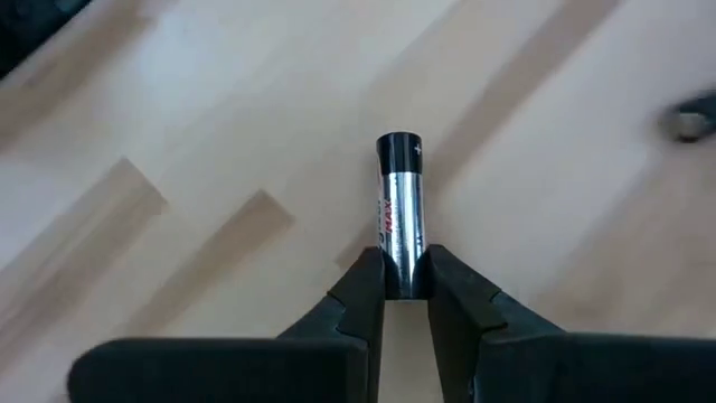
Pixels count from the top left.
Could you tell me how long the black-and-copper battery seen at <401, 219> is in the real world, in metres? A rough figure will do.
About 0.05 metres.
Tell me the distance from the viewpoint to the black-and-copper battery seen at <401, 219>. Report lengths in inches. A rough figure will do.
About 4 inches.
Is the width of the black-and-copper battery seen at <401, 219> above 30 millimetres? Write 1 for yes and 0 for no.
0
